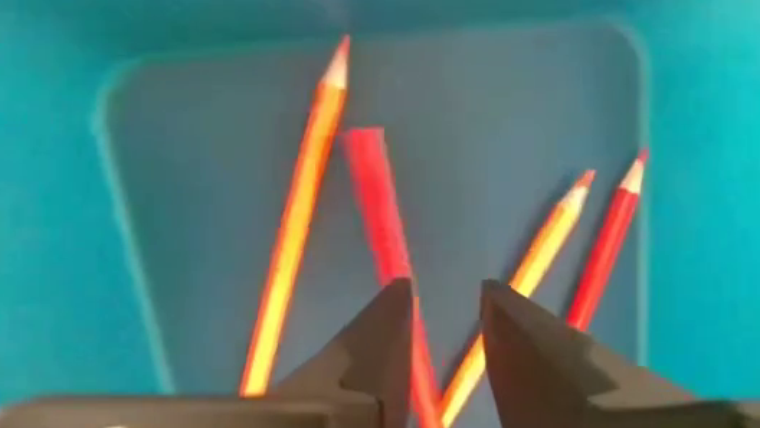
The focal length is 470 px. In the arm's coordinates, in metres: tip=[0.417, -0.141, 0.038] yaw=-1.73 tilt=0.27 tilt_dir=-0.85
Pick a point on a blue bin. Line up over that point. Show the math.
Blue bin: pixel (22, 190)
Where the gripper would land: (403, 270)
Error right in the picture ≈ -0.088 m
Error up in the picture ≈ 0.029 m
Picture right, in the arm's axes = (cos(yaw), sin(yaw)) = (cos(-1.73), sin(-1.73)) = (-0.159, -0.987)
Picture up, in the arm's axes = (-sin(yaw), cos(yaw)) = (0.987, -0.159)
Move = error right × picture right + error up × picture up = -0.088 × (-0.159, -0.987) + 0.029 × (0.987, -0.159) = (0.043, 0.082) m
New position = tip + move = (0.417, -0.141) + (0.043, 0.082) = (0.460, -0.059) m
Length of the move = √(0.043² + 0.082²) = 0.093 m
Lined up before moving (within 0.02 m)? 0.093 ≥ 0.02, so no
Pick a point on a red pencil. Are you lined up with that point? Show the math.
Red pencil: pixel (374, 190)
Where the gripper would land: (403, 270)
Error right in the picture ≈ -0.009 m
Error up in the picture ≈ 0.026 m
Picture right, in the arm's axes = (cos(yaw), sin(yaw)) = (cos(-1.73), sin(-1.73)) = (-0.159, -0.987)
Picture up, in the arm's axes = (-sin(yaw), cos(yaw)) = (0.987, -0.159)
Move = error right × picture right + error up × picture up = -0.009 × (-0.159, -0.987) + 0.026 × (0.987, -0.159) = (0.027, 0.005) m
New position = tip + move = (0.417, -0.141) + (0.027, 0.005) = (0.444, -0.136) m
Length of the move = √(0.027² + 0.005²) = 0.027 m
Lined up (within 0.02 m)? 0.027 ≥ 0.02, so no
